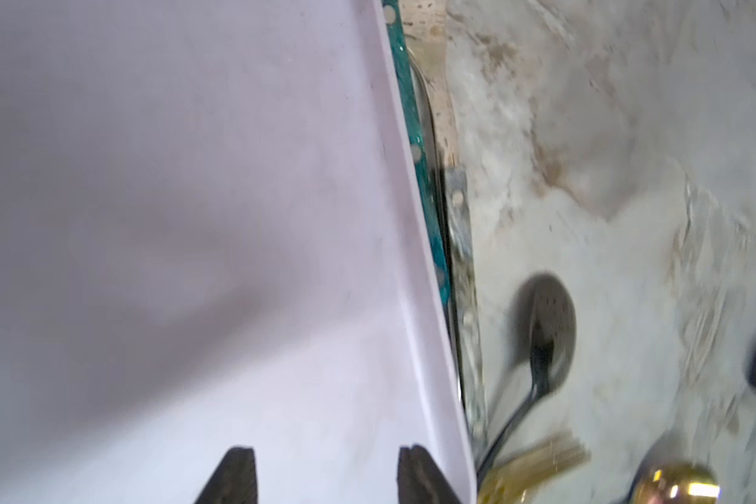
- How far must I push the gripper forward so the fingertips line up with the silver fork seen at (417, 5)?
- Something like 12 cm.
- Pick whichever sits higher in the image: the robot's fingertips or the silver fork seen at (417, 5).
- The silver fork seen at (417, 5) is higher in the image.
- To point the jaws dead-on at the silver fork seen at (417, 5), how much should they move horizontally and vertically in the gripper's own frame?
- Move 3 cm to the right and 9 cm up.
